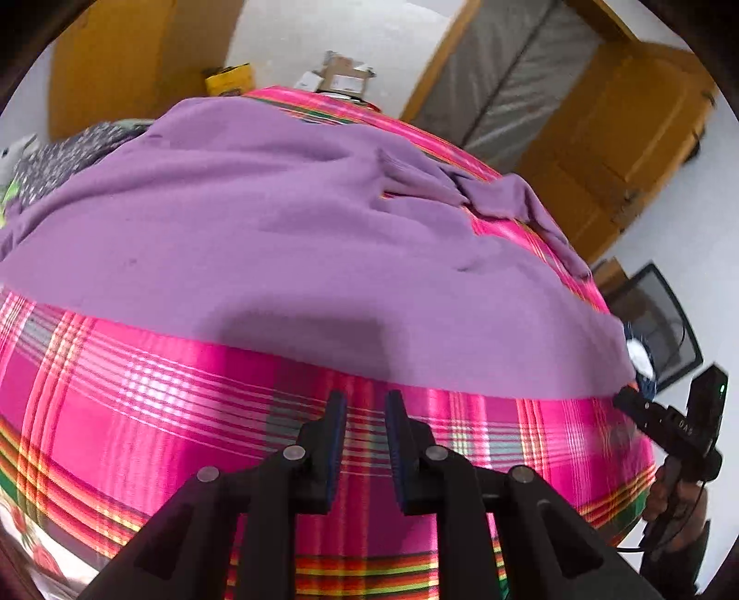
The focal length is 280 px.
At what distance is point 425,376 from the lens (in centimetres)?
15.2

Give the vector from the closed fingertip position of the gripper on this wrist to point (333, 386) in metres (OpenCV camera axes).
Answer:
(-0.015, -0.005, 0.001)

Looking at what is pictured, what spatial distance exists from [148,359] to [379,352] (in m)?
0.12

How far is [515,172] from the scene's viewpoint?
56.97 inches

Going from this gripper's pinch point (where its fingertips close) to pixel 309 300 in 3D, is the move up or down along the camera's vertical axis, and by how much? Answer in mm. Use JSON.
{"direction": "up", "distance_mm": 47}

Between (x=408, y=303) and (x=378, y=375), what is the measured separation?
53 millimetres

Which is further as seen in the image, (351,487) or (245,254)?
(245,254)

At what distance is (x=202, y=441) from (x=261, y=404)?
31 millimetres

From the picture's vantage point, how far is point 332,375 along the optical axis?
0.13m

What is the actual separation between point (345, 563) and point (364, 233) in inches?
7.53

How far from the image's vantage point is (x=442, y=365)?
0.16 metres

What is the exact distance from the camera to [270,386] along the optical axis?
0.12 metres

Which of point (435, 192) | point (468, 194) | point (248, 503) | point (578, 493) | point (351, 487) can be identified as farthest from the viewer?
point (468, 194)

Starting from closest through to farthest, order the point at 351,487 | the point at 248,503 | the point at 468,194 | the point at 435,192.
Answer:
the point at 248,503, the point at 351,487, the point at 435,192, the point at 468,194

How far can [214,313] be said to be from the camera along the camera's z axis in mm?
123

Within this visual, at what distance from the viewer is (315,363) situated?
0.440 feet

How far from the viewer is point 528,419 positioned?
0.17 m

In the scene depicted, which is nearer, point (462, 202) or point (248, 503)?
point (248, 503)

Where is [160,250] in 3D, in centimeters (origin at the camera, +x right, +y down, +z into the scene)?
(-11.5, -4.1, 12.3)

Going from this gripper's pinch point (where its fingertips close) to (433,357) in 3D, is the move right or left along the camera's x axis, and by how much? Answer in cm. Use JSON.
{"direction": "right", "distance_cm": 3.9}

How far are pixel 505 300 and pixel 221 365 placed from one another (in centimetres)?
21.3

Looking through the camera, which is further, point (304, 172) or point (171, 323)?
point (304, 172)

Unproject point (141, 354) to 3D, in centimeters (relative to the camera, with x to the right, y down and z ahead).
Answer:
(-10.4, 1.4, 10.0)

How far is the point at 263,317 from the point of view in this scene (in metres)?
0.13

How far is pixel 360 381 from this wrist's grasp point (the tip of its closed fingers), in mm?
10

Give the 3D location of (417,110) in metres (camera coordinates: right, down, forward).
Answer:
(0.246, -1.035, 1.073)

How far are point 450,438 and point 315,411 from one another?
0.07 metres
